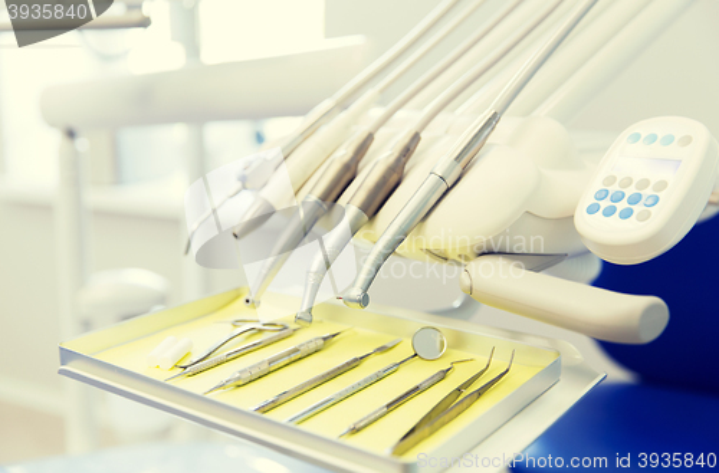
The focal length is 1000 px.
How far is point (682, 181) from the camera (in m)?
0.789
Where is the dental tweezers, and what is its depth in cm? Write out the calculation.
Position in the image: (447, 409)
Edge pixels: (393, 453), (514, 357)
Apparent size = sqrt((514 - 393)**2 + (453 - 357)**2) = 154 px
Physical size ~ 11.6 cm
Depth = focal length * physical size / apparent size = 1000 * 11.6 / 154 = 75.3 cm
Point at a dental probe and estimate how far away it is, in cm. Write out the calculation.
Position in the image: (321, 378)
Edge pixels: (253, 410), (401, 340)
Apparent size = sqrt((401 - 253)**2 + (410 - 340)**2) = 164 px
Physical size ~ 13.0 cm
Depth = focal length * physical size / apparent size = 1000 * 13.0 / 164 = 79.3 cm
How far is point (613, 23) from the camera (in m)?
1.007
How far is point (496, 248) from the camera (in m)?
0.848
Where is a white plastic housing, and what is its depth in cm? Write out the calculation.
Position in the image: (564, 302)
Edge pixels: (462, 275), (663, 328)
Apparent size = sqrt((663 - 462)**2 + (328 - 275)**2) = 208 px
Physical size ~ 16.0 cm
Depth = focal length * physical size / apparent size = 1000 * 16.0 / 208 = 76.9 cm
